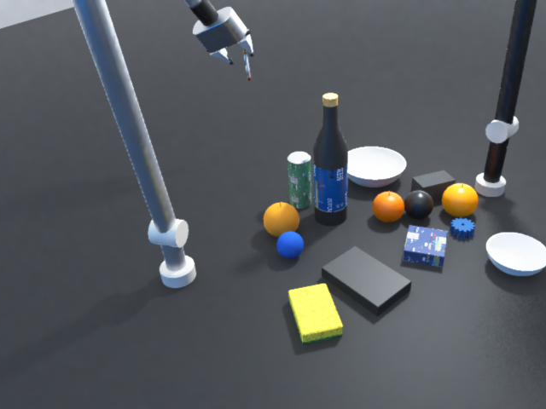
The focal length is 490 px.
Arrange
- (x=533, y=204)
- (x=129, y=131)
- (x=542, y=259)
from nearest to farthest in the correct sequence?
(x=129, y=131)
(x=542, y=259)
(x=533, y=204)

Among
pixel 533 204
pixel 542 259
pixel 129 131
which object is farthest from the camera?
pixel 533 204

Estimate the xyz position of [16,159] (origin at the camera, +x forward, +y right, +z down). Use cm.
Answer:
(149.5, -74.7, -13.1)

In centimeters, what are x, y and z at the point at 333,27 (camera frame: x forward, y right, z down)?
(248.5, 30.6, -90.0)

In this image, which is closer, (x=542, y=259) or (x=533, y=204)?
(x=542, y=259)

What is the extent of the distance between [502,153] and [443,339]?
512 mm

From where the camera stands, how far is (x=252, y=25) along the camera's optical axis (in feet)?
8.52

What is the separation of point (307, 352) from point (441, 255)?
345 mm

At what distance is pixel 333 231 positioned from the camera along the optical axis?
3.640 ft

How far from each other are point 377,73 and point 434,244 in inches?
43.08

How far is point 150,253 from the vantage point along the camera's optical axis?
109.2cm

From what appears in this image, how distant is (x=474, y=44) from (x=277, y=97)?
1019mm

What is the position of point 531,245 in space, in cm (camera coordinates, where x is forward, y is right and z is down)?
(98.0, 53.4, 8.5)

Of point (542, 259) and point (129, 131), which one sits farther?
point (542, 259)

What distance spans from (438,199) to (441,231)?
15.9 cm

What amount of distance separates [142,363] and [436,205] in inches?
29.05

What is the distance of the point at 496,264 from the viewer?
3.075ft

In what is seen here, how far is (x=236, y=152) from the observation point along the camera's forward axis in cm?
145.1

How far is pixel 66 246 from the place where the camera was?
1134 millimetres

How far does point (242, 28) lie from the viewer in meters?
1.12

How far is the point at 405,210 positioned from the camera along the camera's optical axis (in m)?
1.11

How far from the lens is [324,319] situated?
862mm
